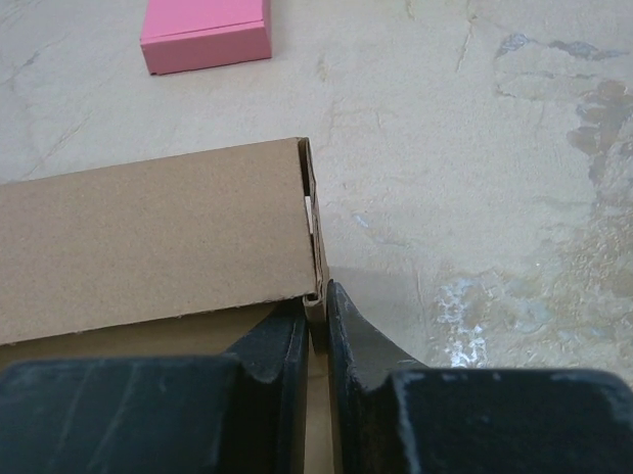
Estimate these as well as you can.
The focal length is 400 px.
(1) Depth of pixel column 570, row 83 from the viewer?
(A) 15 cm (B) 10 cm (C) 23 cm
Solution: (C)
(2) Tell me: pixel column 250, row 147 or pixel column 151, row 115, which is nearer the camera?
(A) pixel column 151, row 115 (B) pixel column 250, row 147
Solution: (B)
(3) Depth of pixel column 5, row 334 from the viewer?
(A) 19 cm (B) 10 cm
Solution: (B)
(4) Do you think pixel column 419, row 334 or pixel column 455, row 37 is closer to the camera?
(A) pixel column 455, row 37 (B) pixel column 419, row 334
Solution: (B)
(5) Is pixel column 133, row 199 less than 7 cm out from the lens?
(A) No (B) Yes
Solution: (A)
